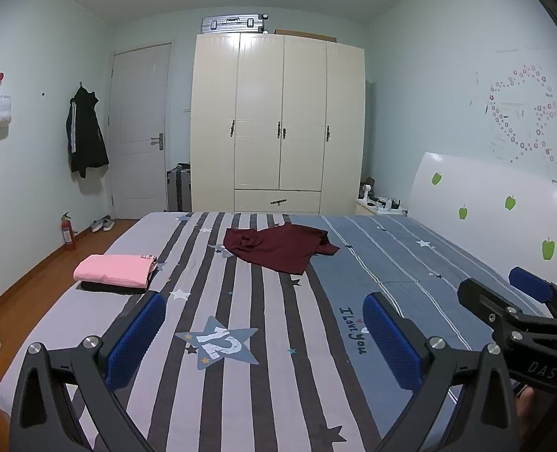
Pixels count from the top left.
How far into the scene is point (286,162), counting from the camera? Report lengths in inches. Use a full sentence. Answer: The distance between the lens and point (286,162) is 73 in.
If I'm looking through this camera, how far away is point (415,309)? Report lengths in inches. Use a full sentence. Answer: The z-distance from the camera to point (415,309) is 26 in.
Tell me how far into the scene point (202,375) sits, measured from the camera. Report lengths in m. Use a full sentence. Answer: Seen from the camera, point (202,375) lies at a depth of 0.42 m.
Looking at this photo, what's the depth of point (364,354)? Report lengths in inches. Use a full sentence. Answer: The camera is separated from point (364,354) by 19 in.
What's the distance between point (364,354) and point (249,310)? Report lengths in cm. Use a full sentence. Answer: A string stretched from point (364,354) to point (249,310) would measure 35 cm.
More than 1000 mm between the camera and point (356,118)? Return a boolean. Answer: True
